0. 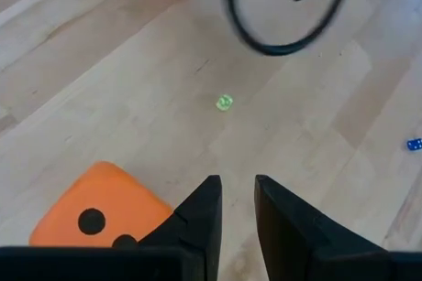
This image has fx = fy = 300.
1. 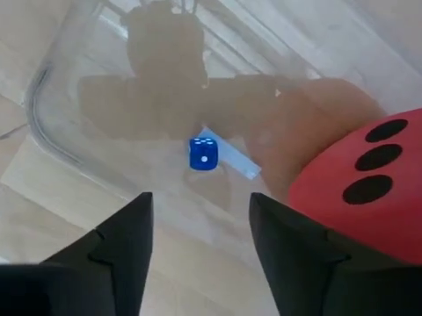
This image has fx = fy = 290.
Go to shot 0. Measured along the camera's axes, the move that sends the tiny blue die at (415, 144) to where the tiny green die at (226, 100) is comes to 26.3 centimeters to the left, 5.0 centimeters up and 7.2 centimeters back.
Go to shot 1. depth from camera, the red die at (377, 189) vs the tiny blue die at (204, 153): closer
